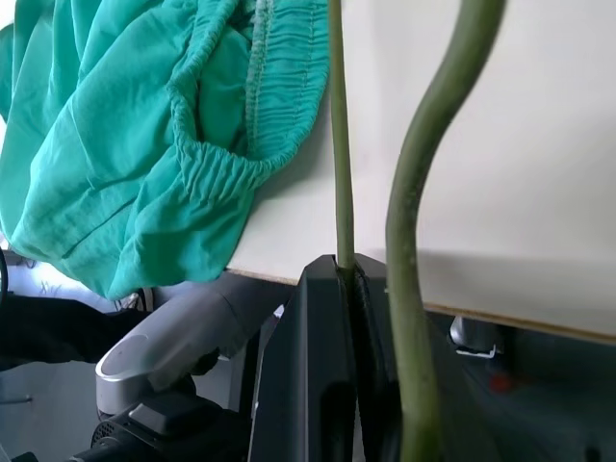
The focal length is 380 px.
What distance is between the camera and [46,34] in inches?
9.99

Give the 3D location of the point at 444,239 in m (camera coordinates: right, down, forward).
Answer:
(0.040, 0.002, 0.108)

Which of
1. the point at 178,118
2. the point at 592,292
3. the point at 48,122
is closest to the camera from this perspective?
the point at 592,292

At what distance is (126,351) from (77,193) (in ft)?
0.784

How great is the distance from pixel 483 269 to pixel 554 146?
36 millimetres

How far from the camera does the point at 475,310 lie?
103 mm

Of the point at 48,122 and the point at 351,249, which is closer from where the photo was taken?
the point at 351,249

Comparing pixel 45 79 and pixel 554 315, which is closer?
pixel 554 315

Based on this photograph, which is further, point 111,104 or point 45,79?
point 45,79

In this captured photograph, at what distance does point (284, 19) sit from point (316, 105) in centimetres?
3.6

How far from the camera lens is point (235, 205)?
15.3 cm

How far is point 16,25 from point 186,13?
0.627ft

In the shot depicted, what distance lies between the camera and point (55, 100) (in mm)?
240

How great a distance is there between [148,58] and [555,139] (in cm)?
15.7

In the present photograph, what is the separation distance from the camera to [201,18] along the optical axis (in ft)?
0.499

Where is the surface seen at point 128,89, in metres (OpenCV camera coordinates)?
(-0.079, -0.063, 0.168)

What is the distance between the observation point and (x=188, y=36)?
0.158 m

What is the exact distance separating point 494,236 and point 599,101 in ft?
0.131

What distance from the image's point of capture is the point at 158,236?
156 millimetres

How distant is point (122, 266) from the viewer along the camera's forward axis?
0.179 meters

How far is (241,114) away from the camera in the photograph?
0.151m

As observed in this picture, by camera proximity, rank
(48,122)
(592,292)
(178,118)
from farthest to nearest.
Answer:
(48,122), (178,118), (592,292)

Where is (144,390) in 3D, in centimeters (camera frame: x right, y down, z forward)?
(-15.4, 15.4, 36.2)
